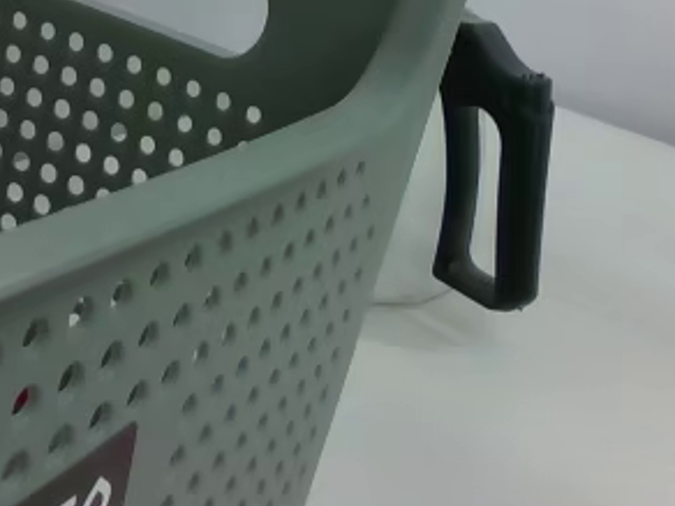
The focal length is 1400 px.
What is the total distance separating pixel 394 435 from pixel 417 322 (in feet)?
0.31

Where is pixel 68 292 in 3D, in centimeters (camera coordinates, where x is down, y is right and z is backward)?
(0.5, -3.6, -18.7)

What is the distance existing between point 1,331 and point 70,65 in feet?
0.76

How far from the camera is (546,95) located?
520mm

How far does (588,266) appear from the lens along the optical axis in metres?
0.67

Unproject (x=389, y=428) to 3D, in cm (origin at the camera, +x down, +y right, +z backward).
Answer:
(5.9, 1.7, -48.5)

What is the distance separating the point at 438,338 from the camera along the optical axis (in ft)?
1.83

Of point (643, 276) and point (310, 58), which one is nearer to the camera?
point (310, 58)

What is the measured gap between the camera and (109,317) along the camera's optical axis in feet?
0.66

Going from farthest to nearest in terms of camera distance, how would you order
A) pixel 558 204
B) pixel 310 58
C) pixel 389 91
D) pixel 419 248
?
1. pixel 558 204
2. pixel 419 248
3. pixel 310 58
4. pixel 389 91

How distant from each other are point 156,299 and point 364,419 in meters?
0.28

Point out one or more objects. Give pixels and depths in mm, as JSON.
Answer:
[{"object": "bin", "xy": [202, 301], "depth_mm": 230}]

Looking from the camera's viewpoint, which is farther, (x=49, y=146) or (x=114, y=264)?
(x=49, y=146)

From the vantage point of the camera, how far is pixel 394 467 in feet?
1.52

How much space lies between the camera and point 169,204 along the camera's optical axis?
195 mm

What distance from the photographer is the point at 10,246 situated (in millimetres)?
170

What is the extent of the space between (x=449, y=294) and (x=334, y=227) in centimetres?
32.1

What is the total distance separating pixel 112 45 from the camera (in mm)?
392
